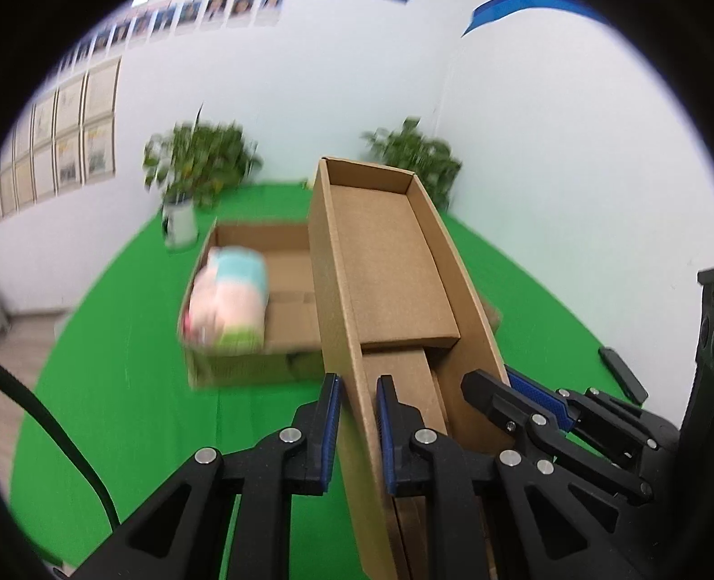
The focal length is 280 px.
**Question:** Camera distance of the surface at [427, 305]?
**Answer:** 15.4 cm.

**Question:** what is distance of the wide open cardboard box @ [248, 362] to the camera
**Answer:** Roughly 26.3 cm.

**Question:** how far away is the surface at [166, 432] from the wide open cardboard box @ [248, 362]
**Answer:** roughly 12.9 cm

